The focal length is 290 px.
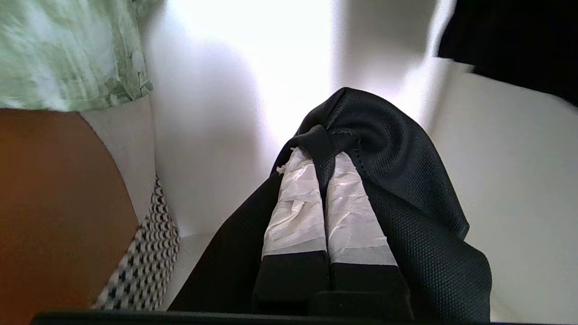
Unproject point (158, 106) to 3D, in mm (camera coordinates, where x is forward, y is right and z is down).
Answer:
(546, -240, -110)

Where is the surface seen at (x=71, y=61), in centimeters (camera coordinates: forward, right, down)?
(22.6, -16.6, -8.0)

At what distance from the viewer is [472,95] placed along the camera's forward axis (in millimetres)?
614

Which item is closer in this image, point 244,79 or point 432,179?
point 432,179

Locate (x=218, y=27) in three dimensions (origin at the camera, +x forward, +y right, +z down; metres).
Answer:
(0.509, -0.120, -0.239)

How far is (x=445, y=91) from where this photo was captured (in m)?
0.670

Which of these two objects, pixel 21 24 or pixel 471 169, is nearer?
pixel 21 24

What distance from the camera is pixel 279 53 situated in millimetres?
556

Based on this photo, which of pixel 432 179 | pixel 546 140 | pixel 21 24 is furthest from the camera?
pixel 546 140

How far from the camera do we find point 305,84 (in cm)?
59.8

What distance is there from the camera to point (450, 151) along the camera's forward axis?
0.690 meters

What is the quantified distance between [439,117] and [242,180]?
484 millimetres

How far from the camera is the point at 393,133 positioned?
136 mm

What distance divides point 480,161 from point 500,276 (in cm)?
23.3

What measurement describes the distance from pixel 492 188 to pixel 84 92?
0.681 metres

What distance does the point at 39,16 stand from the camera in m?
0.202

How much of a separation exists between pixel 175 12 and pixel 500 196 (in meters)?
0.679

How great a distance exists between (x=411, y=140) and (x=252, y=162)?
1.733 ft

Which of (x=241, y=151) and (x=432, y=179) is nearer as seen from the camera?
(x=432, y=179)

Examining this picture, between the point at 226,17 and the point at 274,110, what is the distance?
0.624 feet

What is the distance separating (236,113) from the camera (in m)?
0.592

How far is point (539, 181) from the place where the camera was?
49.6 centimetres

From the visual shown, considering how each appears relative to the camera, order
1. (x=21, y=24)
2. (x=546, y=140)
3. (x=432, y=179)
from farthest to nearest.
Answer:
(x=546, y=140) > (x=21, y=24) > (x=432, y=179)
